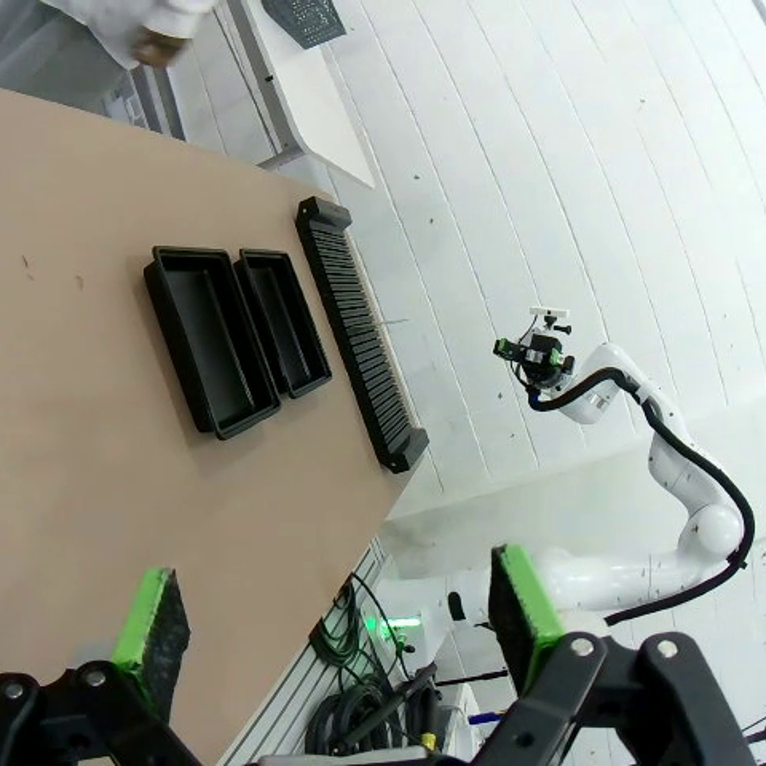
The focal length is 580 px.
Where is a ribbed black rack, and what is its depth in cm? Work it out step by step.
Position in the image: (398, 442)
Edges: (315, 198), (409, 467)
Size in pixels = √((409 - 315)² + (467 - 198)²) = 285 px
True size ≈ 47.2 cm
Depth = focal length × true size / size in pixels = 580 × 47.2 / 285 = 96.1 cm
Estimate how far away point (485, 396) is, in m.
2.068
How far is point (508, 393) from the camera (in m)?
2.043
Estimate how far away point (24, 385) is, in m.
0.352
